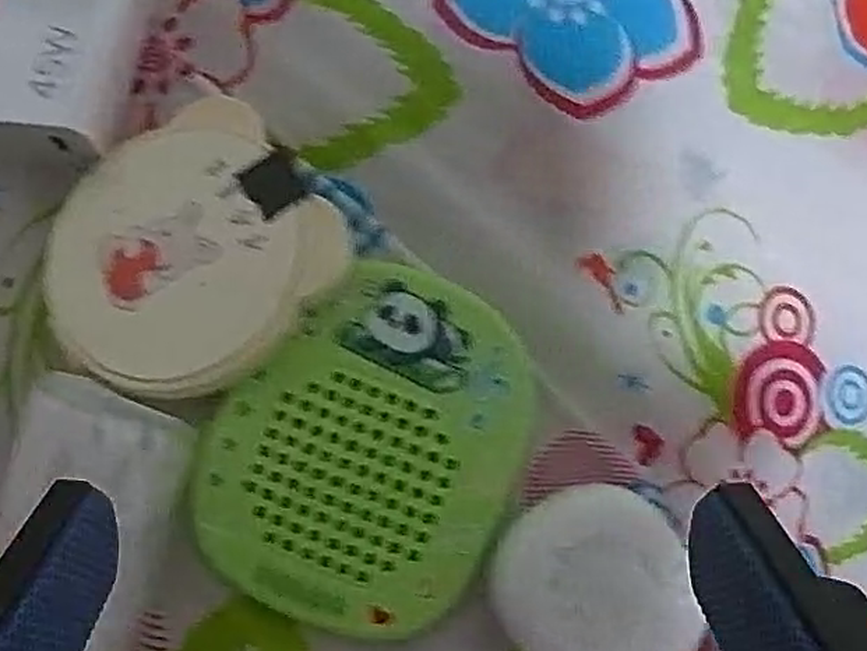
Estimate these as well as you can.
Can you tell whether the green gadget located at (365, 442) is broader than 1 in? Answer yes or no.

yes

